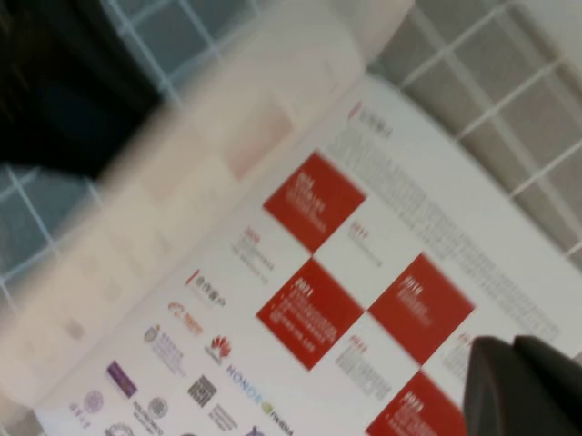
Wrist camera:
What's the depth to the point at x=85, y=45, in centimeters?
The camera is 16.4 centimeters from the point at x=85, y=45.
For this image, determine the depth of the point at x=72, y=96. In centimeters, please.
It's about 16.2 centimeters away.
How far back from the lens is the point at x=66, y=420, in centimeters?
Depth: 33.4 centimeters.
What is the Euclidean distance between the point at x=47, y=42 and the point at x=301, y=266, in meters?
Approximately 0.222 meters.
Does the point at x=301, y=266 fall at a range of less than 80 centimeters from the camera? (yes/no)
yes
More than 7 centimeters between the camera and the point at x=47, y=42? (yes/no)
yes
